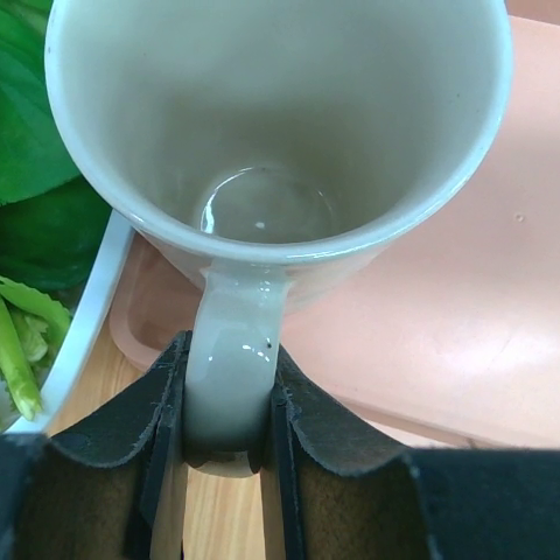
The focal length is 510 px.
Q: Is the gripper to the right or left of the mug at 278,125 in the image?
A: left
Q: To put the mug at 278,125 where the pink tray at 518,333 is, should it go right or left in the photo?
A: right
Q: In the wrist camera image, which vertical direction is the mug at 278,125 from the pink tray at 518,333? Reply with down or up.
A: up
